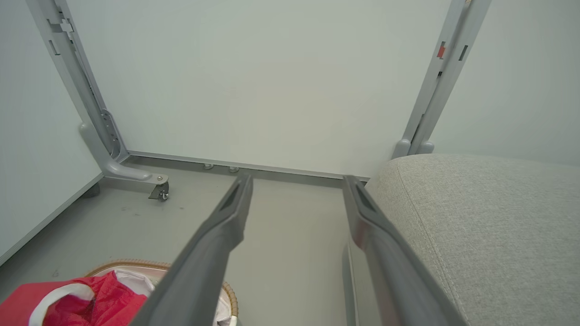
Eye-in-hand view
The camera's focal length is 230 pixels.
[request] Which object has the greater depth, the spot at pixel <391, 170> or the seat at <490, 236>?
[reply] The spot at pixel <391, 170>.
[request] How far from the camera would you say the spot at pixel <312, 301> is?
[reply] About 50.6 centimetres.
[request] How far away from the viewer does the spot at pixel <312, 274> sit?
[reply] About 55.9 centimetres.
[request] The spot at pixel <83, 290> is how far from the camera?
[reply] About 33.2 centimetres.
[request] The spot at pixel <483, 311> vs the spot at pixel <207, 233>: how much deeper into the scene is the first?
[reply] About 12.2 centimetres.
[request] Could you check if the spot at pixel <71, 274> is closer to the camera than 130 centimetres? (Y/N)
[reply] Y.
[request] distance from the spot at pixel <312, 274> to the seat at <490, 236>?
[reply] About 40.4 centimetres.
